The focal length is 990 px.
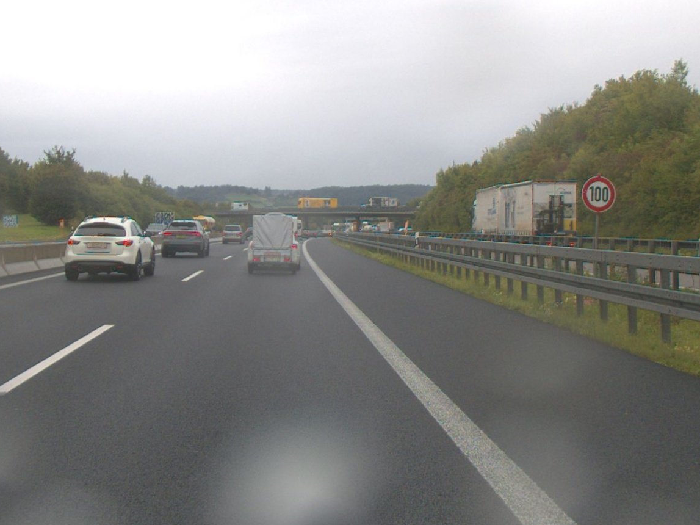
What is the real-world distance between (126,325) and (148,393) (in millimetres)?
6212

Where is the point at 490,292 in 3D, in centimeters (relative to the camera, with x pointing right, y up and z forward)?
(312, -64, 2231)

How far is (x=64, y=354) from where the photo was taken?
37.2 feet

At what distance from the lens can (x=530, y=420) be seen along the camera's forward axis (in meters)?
8.02

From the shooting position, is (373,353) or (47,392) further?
(373,353)

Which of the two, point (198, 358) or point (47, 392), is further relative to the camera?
point (198, 358)

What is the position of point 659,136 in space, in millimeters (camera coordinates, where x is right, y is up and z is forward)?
(21309, 8311, 69207)

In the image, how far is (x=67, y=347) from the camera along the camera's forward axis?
12079 mm

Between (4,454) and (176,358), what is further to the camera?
(176,358)

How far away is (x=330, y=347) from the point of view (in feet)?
40.8

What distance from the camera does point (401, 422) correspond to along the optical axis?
7.85 meters

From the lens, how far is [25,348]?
466 inches

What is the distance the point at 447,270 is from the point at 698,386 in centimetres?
2264

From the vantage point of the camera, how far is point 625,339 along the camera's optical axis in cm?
1371

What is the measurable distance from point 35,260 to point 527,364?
70.7 feet

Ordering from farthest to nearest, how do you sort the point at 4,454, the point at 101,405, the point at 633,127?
the point at 633,127 > the point at 101,405 > the point at 4,454

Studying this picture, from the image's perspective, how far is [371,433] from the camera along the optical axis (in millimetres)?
7477

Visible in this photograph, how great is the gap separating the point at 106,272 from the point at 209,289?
139 inches

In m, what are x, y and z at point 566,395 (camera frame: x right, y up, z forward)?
(1.99, -1.17, 9.30)

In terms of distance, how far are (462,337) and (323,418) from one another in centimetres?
643

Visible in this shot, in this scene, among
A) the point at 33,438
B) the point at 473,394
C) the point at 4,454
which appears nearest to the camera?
the point at 4,454

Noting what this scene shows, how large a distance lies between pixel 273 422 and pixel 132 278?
1820cm

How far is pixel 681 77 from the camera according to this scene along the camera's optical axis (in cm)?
7351
